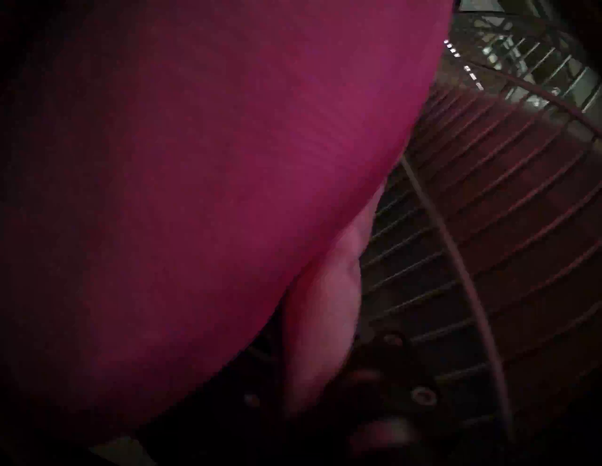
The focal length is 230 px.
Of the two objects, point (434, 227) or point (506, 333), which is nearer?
point (506, 333)

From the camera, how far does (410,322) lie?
0.385ft

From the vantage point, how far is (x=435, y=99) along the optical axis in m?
0.206

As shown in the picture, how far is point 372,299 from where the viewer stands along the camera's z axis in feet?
0.487

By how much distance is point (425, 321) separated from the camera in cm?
11.1

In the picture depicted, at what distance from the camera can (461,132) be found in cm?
15.5

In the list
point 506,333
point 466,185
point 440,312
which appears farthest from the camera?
point 466,185

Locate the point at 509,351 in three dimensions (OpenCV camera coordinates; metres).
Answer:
(0.083, 0.049, 0.070)

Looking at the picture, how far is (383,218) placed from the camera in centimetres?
18.3

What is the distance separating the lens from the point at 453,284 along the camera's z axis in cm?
10.8

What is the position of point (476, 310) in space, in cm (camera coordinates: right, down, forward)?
(8.1, 3.8, 9.2)

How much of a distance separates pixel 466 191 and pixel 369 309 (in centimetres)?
9.6

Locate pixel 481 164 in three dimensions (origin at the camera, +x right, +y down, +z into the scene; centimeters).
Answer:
(11.6, -3.9, 12.7)

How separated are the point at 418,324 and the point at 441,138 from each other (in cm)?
14.7

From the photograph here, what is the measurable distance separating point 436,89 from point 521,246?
205 mm

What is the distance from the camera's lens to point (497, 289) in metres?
0.088

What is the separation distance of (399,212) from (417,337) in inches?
3.68

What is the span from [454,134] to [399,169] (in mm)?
52

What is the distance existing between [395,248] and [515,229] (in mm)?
74

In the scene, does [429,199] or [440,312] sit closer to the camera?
[440,312]

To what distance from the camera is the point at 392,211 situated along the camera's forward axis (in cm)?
17.9

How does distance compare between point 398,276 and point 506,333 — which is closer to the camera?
point 506,333

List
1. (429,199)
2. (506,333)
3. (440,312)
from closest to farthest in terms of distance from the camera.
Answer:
(506,333), (440,312), (429,199)
